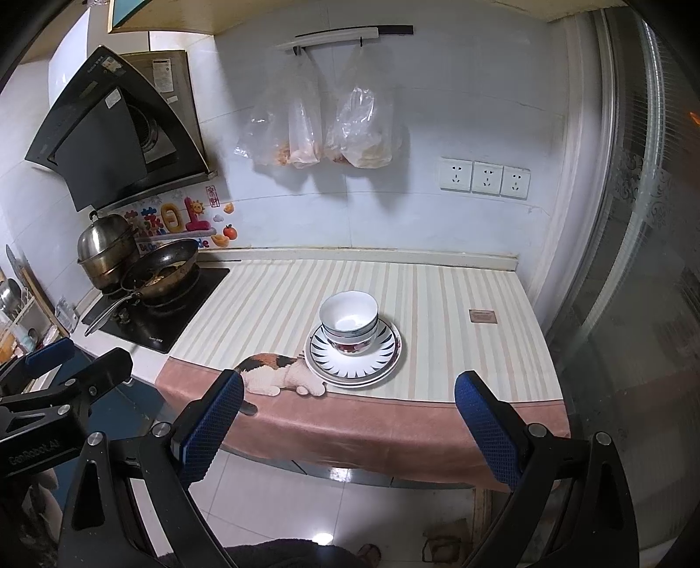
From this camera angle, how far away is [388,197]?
28.49 inches

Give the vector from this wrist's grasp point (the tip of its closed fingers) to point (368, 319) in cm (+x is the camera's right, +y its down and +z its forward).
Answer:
(3.8, 0.7, 41.9)

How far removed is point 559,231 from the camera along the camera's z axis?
0.528 m

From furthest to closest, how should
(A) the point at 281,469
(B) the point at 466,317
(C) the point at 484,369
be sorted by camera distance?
(A) the point at 281,469, (B) the point at 466,317, (C) the point at 484,369

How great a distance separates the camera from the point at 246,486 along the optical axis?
0.962m

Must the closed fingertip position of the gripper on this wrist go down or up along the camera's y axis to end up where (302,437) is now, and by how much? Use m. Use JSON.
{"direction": "down", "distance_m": 0.239}

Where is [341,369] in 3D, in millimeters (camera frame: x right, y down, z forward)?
(-14, 145, 531)

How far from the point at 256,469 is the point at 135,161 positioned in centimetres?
130.4

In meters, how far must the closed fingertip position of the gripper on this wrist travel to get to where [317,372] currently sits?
0.402

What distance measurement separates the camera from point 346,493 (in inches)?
37.05

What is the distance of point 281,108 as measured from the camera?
1.716 ft

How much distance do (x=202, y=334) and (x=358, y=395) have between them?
45.7 centimetres

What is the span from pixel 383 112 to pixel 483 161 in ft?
1.000

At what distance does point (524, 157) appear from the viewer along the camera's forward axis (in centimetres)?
54.7

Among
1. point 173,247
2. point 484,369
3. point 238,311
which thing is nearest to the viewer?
point 484,369

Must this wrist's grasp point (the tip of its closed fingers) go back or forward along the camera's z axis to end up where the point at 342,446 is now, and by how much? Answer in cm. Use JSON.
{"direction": "forward", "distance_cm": 34.7}

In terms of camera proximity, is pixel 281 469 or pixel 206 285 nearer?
pixel 206 285

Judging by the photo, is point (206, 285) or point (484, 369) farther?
point (206, 285)

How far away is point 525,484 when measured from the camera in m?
0.048

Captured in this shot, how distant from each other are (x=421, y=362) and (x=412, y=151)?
1.721ft

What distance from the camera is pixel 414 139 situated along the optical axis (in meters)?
0.596

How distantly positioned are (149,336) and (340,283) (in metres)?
0.625

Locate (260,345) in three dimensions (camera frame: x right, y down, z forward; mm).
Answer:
(-215, 117, 627)

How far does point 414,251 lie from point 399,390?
0.459 m

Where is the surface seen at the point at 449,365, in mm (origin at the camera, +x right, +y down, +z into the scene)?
(216, 145, 544)

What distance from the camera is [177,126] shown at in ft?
1.651

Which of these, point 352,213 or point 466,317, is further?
point 352,213
